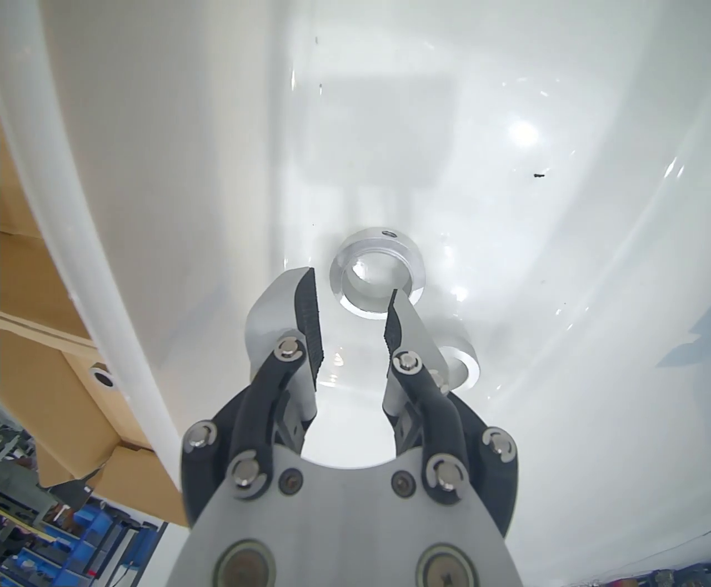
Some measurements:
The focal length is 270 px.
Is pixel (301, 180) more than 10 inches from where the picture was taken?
No.
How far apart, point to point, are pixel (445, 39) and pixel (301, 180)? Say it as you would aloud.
Three inches.
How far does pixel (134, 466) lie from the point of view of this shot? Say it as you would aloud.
Thirteen inches.
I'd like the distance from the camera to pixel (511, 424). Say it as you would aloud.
Eight inches.
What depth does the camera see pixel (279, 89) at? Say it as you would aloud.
Four inches.
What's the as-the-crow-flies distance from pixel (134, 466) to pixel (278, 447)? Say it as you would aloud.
Seventeen inches.
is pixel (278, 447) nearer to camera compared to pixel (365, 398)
Yes.
